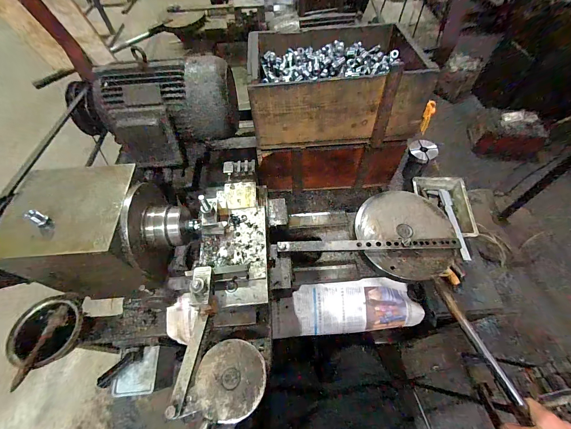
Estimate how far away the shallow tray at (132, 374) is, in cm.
57.8
